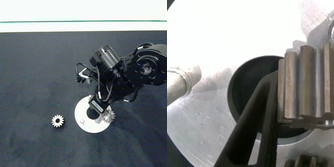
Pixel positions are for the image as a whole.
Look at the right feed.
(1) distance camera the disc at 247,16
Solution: approx. 5.1 inches
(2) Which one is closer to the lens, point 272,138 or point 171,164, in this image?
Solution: point 272,138
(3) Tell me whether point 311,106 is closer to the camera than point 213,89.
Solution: yes
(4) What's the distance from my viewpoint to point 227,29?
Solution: approx. 5.3 inches
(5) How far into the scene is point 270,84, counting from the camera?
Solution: approx. 4.4 inches
